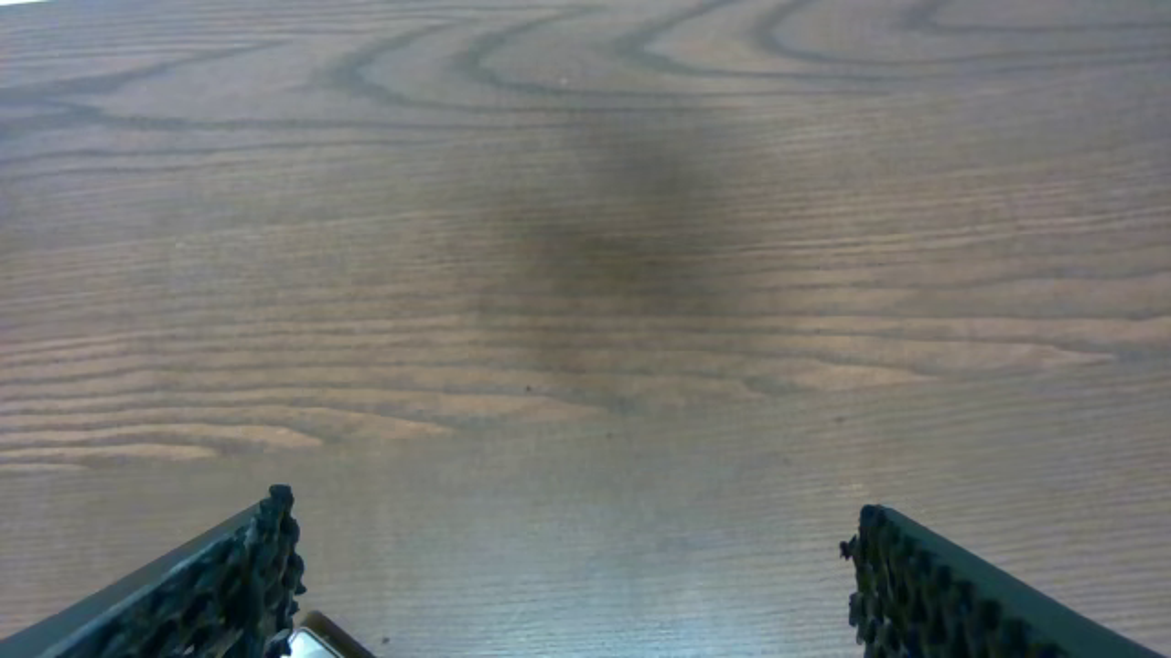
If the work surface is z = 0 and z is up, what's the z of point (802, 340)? Its height is 0 millimeters.
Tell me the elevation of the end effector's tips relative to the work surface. The tips are 230 millimeters up.
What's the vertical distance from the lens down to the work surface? The camera is at 331 millimeters.
